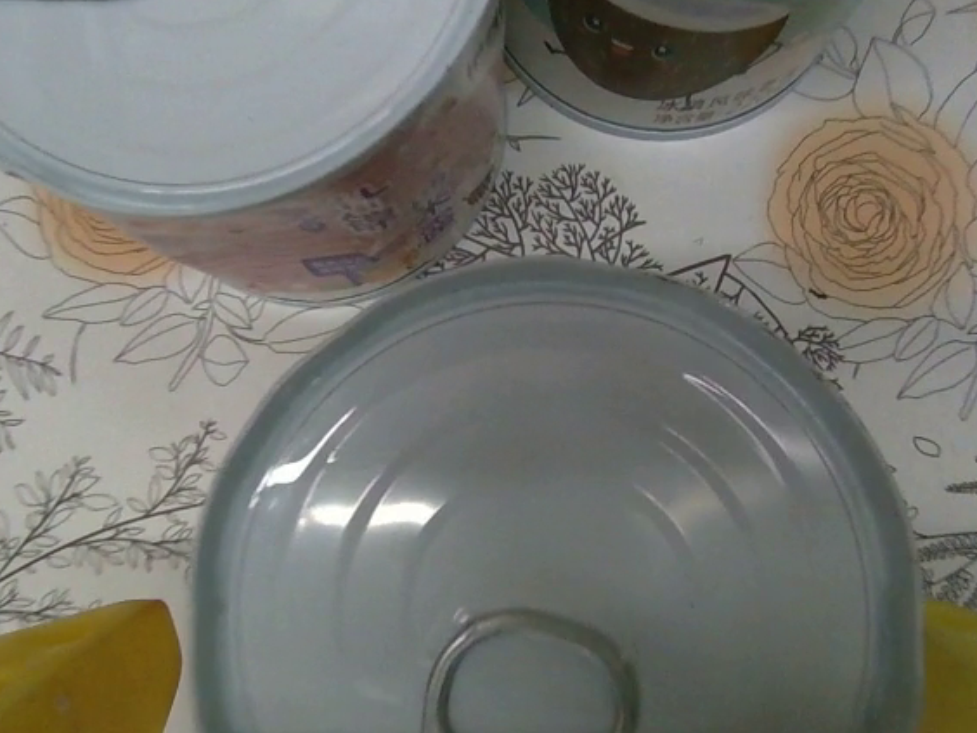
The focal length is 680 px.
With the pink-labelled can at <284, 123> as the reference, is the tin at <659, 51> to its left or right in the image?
right
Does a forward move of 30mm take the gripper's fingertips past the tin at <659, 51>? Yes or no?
no
